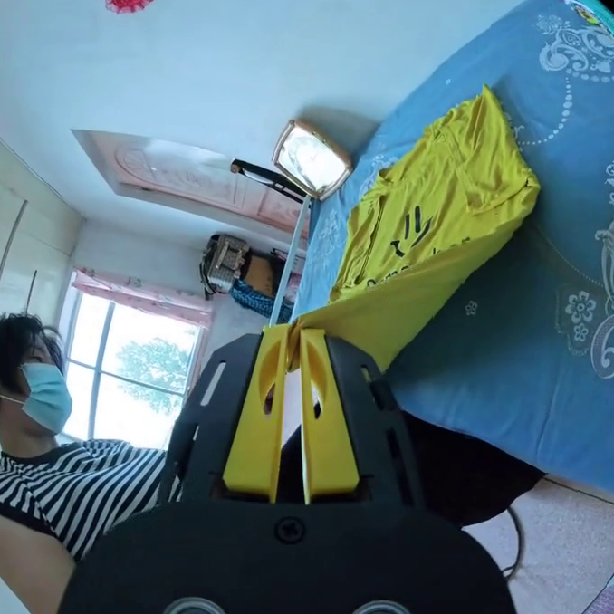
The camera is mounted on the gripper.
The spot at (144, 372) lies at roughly 3.541 meters from the camera.
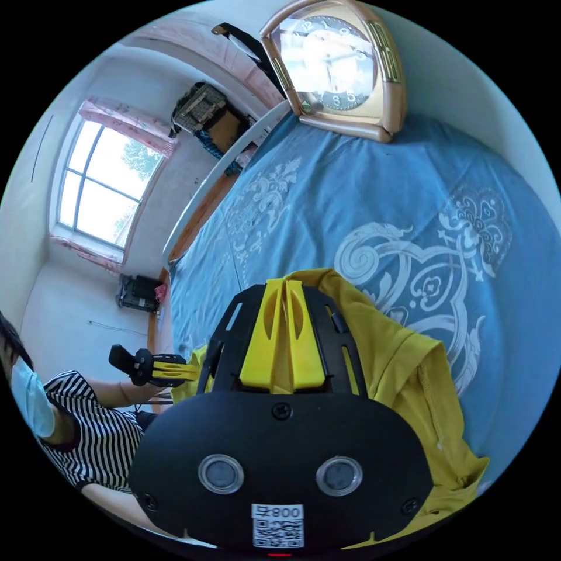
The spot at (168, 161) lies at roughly 1.875 meters from the camera.
